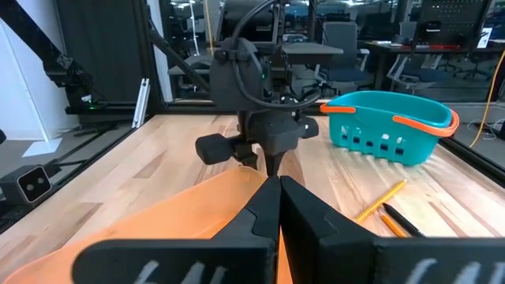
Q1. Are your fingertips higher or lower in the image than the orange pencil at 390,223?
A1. Higher.

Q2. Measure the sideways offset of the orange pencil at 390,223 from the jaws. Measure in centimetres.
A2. Right 16.5 cm.

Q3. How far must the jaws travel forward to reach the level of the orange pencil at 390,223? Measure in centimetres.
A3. Around 18.0 cm.

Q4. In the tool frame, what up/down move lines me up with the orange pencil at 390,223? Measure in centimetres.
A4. Down 16.1 cm.

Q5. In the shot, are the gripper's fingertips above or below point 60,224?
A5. Above.

